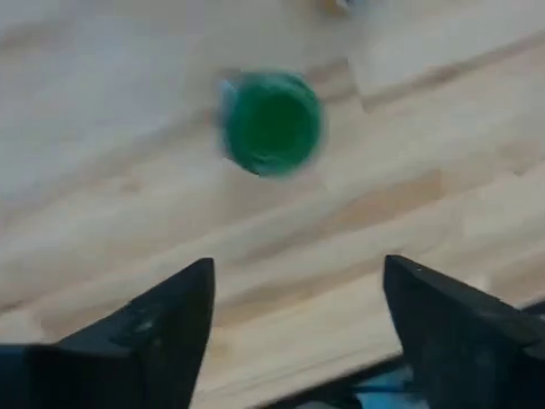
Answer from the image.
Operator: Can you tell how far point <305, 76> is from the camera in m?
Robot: 0.253 meters
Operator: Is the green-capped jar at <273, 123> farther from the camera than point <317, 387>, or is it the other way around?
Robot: point <317, 387>
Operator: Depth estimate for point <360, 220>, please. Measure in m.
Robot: 0.299 meters
